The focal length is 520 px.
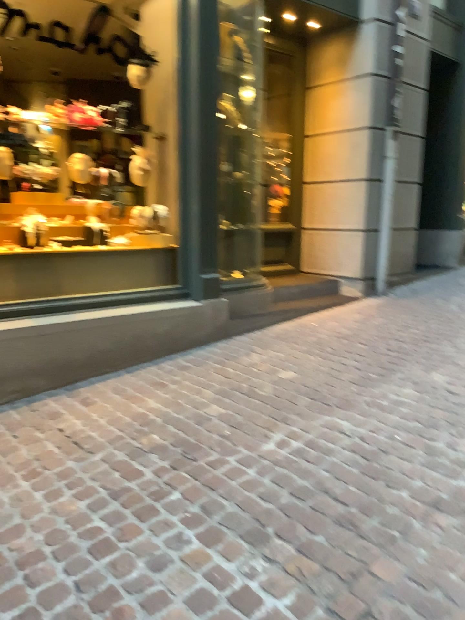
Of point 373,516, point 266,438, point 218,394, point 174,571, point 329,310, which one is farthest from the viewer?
point 329,310

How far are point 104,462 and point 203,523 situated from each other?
25.6 inches

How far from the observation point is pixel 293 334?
4.09m

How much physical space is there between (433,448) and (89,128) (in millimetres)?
3069

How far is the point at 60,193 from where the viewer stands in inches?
150

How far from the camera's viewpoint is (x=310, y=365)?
3438mm

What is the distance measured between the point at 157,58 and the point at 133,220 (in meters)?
1.28

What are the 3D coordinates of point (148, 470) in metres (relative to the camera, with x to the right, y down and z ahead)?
(-0.37, 0.73, 2.27)

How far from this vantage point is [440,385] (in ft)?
9.92

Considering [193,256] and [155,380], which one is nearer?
[155,380]

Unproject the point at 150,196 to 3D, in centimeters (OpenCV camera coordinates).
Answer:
(-67, -88, 424)

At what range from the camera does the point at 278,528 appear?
1866 millimetres

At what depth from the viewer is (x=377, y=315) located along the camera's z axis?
4.53 m

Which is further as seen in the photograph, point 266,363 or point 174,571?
point 266,363

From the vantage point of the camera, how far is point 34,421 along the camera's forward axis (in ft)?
9.15

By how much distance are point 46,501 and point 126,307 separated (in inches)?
66.9

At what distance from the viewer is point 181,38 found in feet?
12.1

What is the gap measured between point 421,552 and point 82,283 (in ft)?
8.90

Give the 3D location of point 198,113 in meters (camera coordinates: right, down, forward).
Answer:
(-0.24, -1.36, 3.72)

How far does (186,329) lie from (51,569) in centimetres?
225

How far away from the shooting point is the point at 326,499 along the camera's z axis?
2018mm

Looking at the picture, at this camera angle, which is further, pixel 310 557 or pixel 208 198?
pixel 208 198

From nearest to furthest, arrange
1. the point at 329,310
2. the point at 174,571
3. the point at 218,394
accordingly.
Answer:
the point at 174,571
the point at 218,394
the point at 329,310
